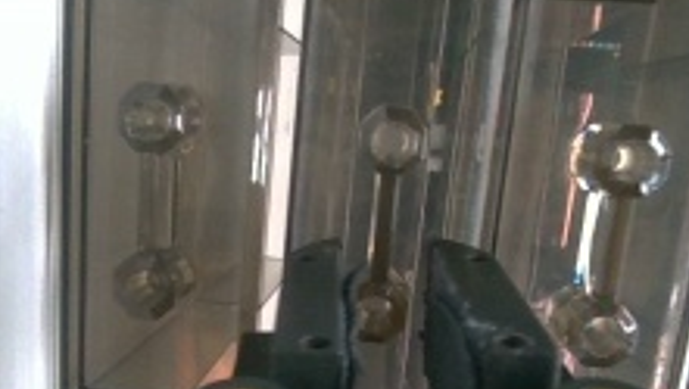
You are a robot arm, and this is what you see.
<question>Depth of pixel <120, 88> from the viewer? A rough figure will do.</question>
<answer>4 inches</answer>
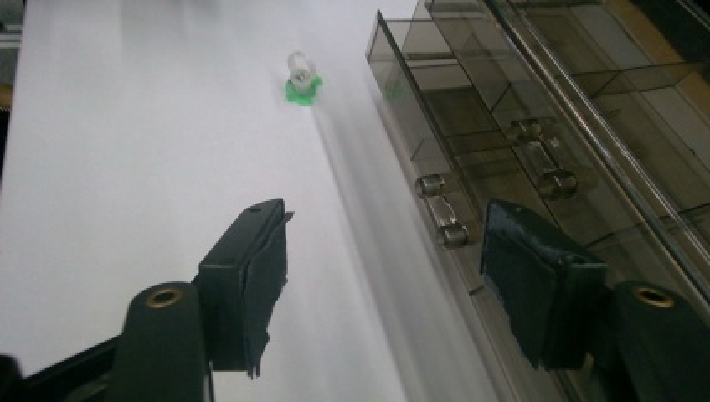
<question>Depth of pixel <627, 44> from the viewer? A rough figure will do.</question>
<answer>8 inches</answer>
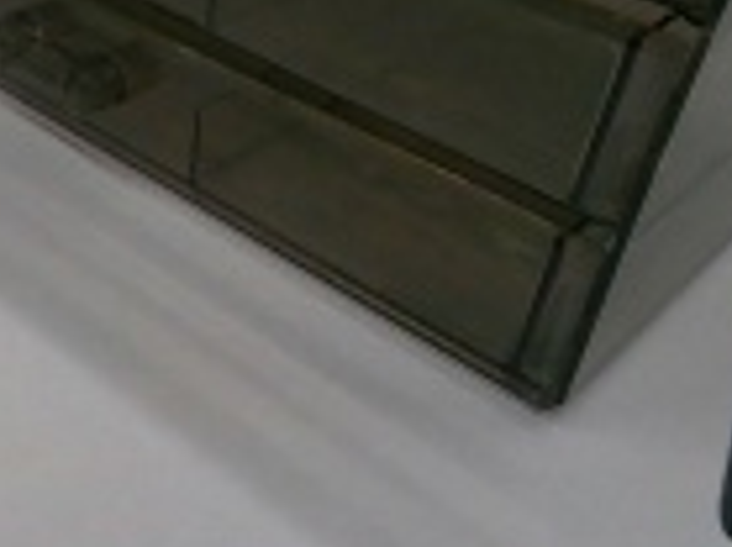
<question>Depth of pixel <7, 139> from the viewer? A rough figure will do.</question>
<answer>9 inches</answer>
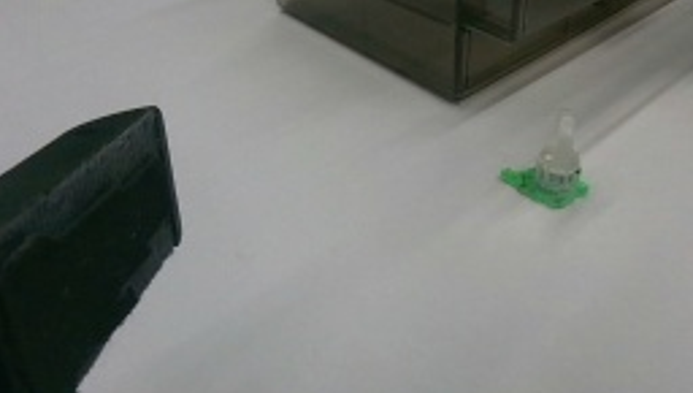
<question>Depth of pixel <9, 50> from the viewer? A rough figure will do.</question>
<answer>12 inches</answer>
